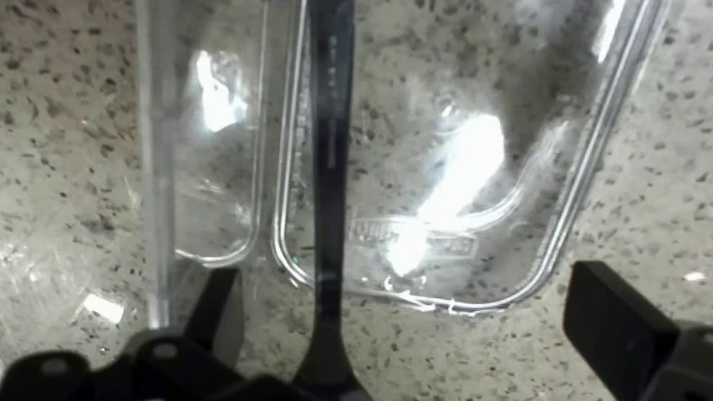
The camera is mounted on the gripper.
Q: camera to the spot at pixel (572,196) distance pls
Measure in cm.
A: Estimated at 20.3 cm.
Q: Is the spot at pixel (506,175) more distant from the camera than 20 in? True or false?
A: False
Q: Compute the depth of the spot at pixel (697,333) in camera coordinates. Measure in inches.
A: Depth: 5.1 in.
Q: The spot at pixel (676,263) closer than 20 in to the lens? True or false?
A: True
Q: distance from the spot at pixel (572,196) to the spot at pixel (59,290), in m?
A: 0.190 m or so.
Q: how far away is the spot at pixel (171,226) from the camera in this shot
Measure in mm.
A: The spot at pixel (171,226) sits about 214 mm away.
